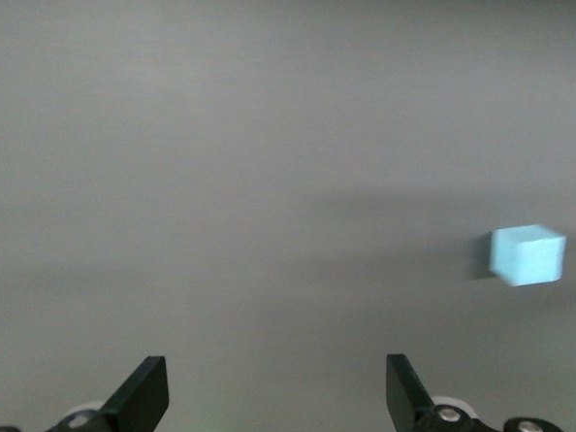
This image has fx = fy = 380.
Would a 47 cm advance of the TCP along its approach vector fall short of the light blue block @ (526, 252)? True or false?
false
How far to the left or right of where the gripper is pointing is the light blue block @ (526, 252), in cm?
right 30.1 cm
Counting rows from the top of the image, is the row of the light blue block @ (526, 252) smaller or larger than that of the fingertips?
smaller
